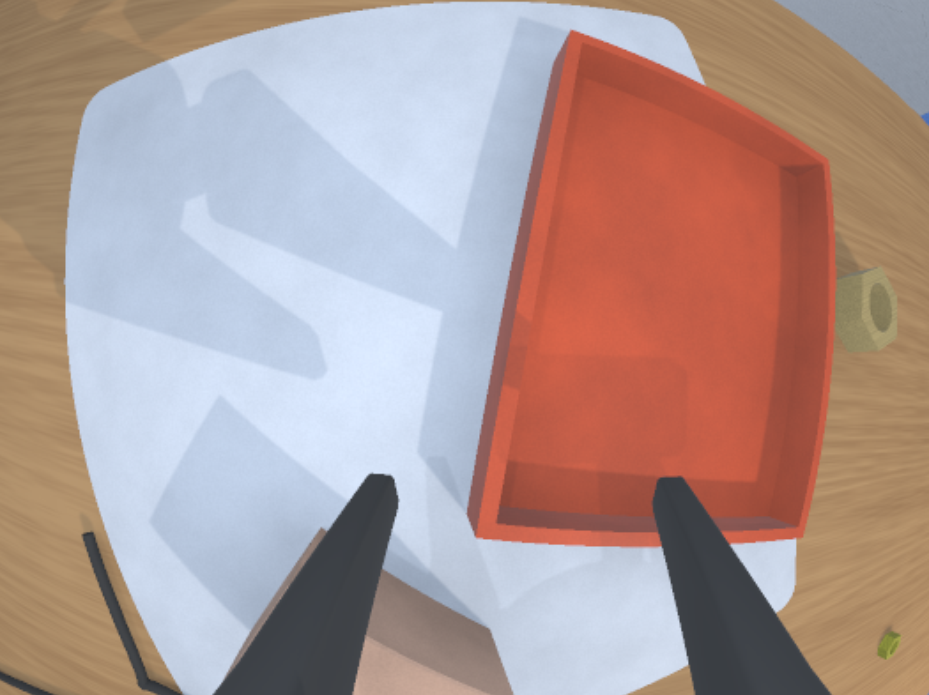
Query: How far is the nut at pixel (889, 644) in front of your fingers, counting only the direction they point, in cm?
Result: 1.2cm
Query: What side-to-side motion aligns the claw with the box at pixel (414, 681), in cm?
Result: left: 2.8cm
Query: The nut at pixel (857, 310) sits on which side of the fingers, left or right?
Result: right
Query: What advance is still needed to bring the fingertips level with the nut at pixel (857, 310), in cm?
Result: 8.4cm
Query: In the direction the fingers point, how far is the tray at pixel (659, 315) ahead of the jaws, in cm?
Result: 6.8cm
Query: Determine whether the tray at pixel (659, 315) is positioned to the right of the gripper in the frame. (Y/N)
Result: Y
